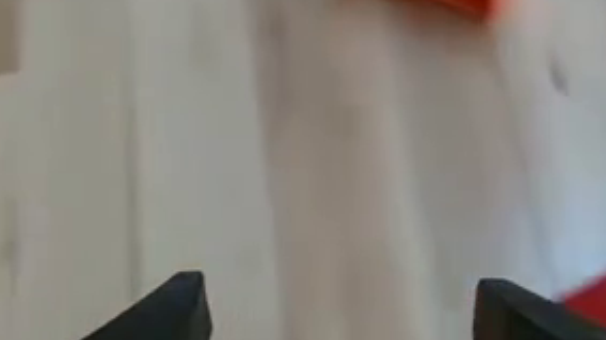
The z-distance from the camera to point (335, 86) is 9 in.
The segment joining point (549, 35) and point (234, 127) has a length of 4 in.
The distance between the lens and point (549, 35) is 9 in.
